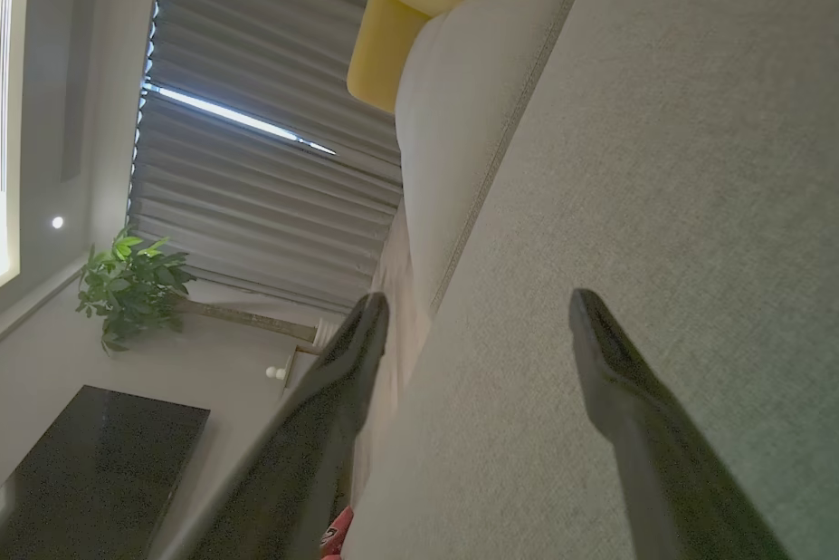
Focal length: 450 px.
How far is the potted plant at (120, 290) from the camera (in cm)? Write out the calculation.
Physical span ≈ 71.8 cm
Opposite edges: (79, 306), (183, 267)
Span in the image = sqrt((183 - 79)^2 + (306 - 267)^2) = 111 px
Depth = focal length * physical span / span in the image = 450 * 71.8 / 111 = 291.1 cm
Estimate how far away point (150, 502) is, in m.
2.183
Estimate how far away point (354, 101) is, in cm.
349.3
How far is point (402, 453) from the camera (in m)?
0.405
